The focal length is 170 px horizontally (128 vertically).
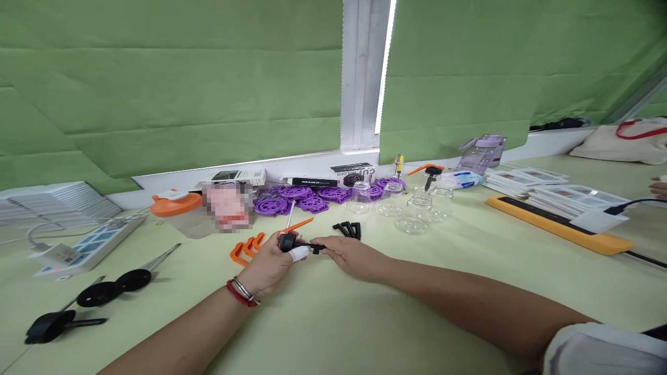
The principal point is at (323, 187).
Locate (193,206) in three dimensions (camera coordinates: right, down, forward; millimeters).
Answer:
(-296, 57, 379)

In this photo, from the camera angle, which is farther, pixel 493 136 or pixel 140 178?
pixel 493 136

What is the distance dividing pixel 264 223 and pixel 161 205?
22.7 centimetres

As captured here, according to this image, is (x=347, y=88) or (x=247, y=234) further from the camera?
(x=347, y=88)

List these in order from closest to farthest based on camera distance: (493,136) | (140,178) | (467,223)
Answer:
(467,223), (140,178), (493,136)

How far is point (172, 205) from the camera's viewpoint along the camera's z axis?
1.171ft

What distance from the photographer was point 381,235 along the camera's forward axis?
15.30 inches

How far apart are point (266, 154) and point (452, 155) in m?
0.756

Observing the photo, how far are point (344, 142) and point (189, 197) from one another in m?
0.540

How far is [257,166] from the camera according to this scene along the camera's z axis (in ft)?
1.833

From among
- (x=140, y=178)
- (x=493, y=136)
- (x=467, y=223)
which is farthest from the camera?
(x=493, y=136)

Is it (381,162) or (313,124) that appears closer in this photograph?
(313,124)

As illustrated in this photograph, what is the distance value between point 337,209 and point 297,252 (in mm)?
254

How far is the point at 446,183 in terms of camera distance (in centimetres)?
55.3

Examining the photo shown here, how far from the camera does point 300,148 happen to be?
0.579 m

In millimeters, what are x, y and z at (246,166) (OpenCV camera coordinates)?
(-252, -89, 544)

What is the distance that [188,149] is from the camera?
47.6 centimetres

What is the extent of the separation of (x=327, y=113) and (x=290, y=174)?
293mm

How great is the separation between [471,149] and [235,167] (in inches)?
33.44

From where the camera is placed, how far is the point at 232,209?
43.0 centimetres

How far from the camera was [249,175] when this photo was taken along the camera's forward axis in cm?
50.3

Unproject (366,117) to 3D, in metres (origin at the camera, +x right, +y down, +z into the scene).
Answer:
(0.156, -0.335, 0.604)

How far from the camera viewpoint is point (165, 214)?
355 millimetres
